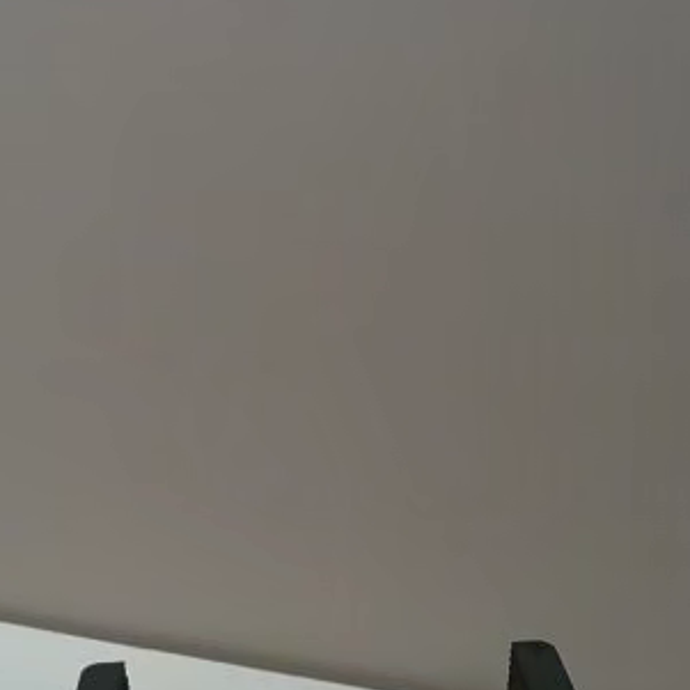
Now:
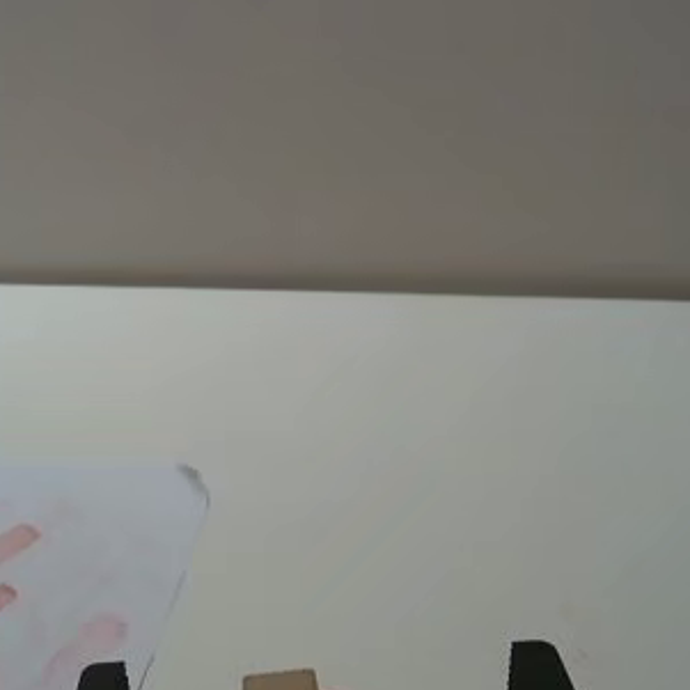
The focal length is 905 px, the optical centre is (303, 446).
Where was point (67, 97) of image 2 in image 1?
[181, 498]
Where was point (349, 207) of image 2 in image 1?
[405, 621]
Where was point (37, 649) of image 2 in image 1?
out of view
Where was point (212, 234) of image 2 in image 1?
[279, 624]
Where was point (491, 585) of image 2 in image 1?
out of view
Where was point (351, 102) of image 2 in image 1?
[421, 541]
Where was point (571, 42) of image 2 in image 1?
[608, 527]
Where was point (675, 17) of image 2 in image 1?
out of view
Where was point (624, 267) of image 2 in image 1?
out of view
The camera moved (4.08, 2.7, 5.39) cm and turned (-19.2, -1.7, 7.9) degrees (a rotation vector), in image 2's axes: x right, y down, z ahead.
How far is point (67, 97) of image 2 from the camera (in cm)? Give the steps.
Match in image 1: (181, 498)
Lens distortion: small
With the camera's turn undone = (181, 498) rotated by (19.2, 1.7, -7.9) degrees = (192, 205)
Parallax in x = 192 - 67 = 125 px
Pixels from centre = 192 - 303 = -111 px
Depth = (focal length × move right - pixels from centre × move ahead) / parallax = (905 × 4.08 - (-111) × 5.39) / 125 = (3692.4 - (-598.29)) / 125 = 4290.69 / 125 = 34.3 cm
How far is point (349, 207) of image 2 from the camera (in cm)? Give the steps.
Match in image 1: (405, 621)
Lens distortion: small
With the camera's turn undone = (405, 621) rotated by (19.2, 1.7, -7.9) degrees = (434, 298)
Parallax in y = 298 - 207 = 91 px
Pixels from centre = 298 - 446 = -148 px
Depth = (focal length × move down - pixels from centre × move ahead) / parallax = (905 × 2.7 - (-148) × 5.39) / 91 = (2443.5 - (-797.72)) / 91 = 3241.22 / 91 = 35.6 cm
